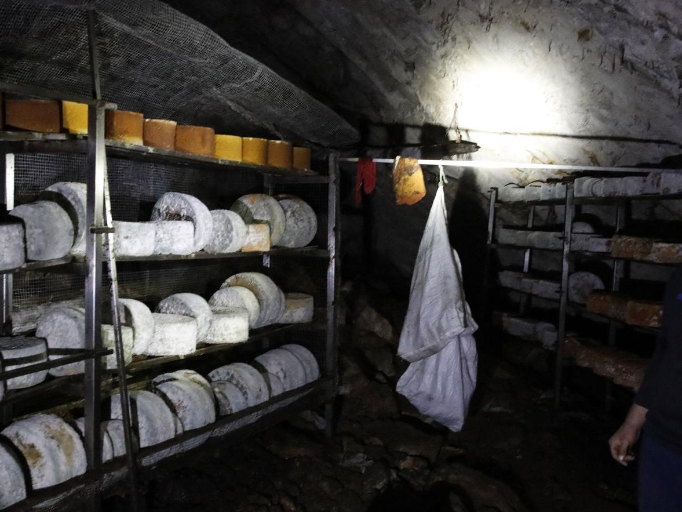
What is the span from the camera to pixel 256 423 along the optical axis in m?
4.06

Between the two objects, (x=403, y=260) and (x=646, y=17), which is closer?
(x=646, y=17)

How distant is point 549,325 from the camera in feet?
19.2

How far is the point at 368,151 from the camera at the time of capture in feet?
20.2

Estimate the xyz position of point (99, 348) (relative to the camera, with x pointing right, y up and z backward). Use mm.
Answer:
(-1196, -460, -2899)

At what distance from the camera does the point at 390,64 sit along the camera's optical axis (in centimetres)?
504

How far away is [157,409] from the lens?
11.1 feet

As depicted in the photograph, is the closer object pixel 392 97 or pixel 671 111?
pixel 671 111

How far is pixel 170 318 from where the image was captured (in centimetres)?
366

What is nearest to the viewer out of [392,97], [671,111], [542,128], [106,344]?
[106,344]

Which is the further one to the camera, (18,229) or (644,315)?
(644,315)

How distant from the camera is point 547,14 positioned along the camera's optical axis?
12.0 ft

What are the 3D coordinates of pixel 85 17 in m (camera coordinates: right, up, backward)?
(-1.23, 1.14, -2.83)

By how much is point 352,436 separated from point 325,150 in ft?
7.47

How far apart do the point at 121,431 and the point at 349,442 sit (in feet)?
6.32

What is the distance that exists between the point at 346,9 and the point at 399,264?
12.2 ft

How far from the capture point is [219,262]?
5.05m

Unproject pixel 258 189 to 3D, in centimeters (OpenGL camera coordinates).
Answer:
(-71, 56, -515)

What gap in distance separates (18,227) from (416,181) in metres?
2.65

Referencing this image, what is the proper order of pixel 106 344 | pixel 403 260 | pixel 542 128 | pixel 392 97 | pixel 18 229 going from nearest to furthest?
pixel 18 229, pixel 106 344, pixel 542 128, pixel 392 97, pixel 403 260

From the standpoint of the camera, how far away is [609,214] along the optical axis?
235 inches

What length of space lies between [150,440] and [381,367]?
2978 millimetres

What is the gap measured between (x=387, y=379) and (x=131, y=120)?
358cm
